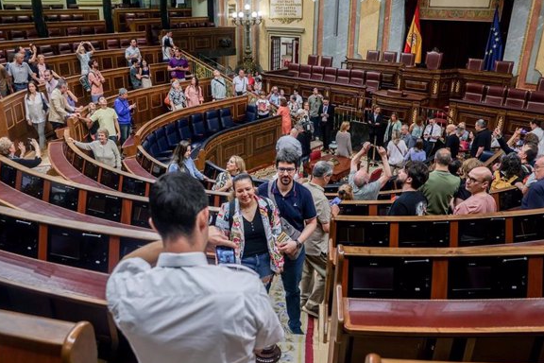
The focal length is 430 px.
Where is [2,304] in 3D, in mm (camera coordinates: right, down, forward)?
(-1391, 636, 2177)

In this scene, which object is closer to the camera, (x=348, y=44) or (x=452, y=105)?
(x=452, y=105)

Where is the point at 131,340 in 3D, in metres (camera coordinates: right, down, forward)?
(-0.34, 0.39, 1.04)

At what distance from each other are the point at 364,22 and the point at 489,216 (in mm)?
11114

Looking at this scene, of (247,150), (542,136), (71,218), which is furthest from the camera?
(247,150)

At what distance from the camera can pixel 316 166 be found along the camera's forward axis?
2958mm

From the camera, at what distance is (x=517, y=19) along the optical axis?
409 inches

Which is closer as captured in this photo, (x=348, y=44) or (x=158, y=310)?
(x=158, y=310)

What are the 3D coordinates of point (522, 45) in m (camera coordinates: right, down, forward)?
(5.92, -3.20, 10.40)

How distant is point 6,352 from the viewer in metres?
1.00

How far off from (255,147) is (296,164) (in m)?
6.15

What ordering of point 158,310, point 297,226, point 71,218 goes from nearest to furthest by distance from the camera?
point 158,310
point 297,226
point 71,218

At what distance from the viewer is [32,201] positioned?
345 centimetres

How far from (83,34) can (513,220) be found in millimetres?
11187

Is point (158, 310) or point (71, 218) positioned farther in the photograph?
point (71, 218)

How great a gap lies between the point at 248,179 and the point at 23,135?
20.9 feet

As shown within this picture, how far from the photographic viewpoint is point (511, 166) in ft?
12.5

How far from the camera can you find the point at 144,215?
129 inches

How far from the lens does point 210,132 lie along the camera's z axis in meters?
8.40

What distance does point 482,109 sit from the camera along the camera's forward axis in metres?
8.83

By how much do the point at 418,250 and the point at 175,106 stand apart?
694 cm

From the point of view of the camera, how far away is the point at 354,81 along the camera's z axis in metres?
11.2

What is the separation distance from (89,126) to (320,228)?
14.4ft
